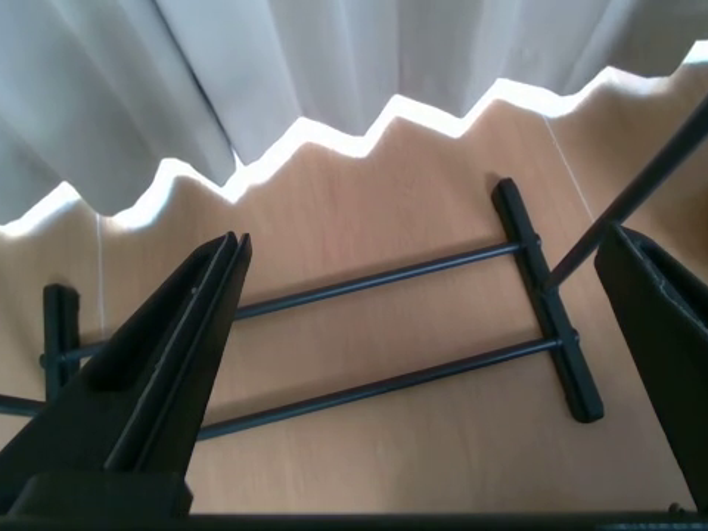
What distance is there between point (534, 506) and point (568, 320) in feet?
0.906

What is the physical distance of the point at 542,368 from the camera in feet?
2.335

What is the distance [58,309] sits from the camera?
0.784m

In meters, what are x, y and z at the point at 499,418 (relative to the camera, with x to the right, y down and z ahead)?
(0.213, 0.222, 0.691)

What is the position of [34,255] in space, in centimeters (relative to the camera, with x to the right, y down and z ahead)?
(-54.1, -1.7, 85.4)

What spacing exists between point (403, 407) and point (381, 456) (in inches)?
2.94

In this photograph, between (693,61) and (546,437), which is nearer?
(546,437)

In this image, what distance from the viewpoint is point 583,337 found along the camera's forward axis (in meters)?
0.724

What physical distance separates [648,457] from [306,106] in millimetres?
754

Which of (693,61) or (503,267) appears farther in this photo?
(693,61)

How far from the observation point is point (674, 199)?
80.2 cm

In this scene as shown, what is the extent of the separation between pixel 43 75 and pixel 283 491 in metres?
0.626

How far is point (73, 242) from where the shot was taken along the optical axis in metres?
0.859

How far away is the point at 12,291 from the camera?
831 mm

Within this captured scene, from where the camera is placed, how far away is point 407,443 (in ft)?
2.261

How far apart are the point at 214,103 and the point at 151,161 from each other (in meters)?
0.202

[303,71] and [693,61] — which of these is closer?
[303,71]

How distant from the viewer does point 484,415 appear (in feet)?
2.275

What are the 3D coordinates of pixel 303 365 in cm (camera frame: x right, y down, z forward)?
(-7.6, 15.1, 74.5)

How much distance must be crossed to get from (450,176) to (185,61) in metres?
0.460

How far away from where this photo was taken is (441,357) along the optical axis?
732 millimetres
